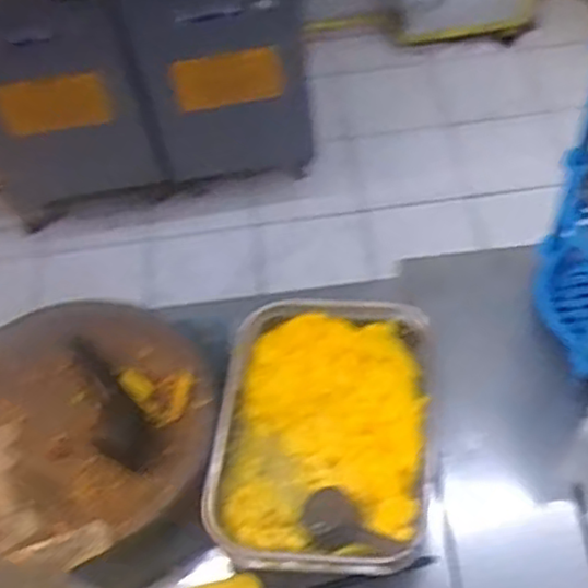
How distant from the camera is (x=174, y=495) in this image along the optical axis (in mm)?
706

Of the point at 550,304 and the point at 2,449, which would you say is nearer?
the point at 2,449

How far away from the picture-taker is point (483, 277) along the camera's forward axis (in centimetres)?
95.2

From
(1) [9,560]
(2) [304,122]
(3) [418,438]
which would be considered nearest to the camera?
(1) [9,560]

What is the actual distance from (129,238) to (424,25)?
1062 millimetres

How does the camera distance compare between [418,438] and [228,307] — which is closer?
[418,438]

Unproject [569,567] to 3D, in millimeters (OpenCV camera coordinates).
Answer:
(264, 262, 710)

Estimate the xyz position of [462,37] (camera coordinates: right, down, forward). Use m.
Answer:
(0.510, -0.765, 2.404)

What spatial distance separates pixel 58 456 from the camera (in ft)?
2.541

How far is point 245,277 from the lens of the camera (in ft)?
6.614

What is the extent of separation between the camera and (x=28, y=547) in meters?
0.663

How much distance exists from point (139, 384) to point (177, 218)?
4.111 feet

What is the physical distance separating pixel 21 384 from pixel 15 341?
0.045 metres

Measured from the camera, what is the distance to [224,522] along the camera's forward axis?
2.366ft

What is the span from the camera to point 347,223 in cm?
206.0

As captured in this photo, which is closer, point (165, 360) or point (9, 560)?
point (9, 560)

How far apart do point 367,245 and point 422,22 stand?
71.1 cm

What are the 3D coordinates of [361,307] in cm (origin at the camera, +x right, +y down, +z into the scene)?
(7.6, 1.6, 87.9)

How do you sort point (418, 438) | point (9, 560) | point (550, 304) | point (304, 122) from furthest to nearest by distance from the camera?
point (304, 122)
point (550, 304)
point (418, 438)
point (9, 560)

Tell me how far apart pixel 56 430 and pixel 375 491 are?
330mm

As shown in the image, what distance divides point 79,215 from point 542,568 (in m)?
1.510

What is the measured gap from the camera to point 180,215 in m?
2.014

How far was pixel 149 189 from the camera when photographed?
77.94 inches
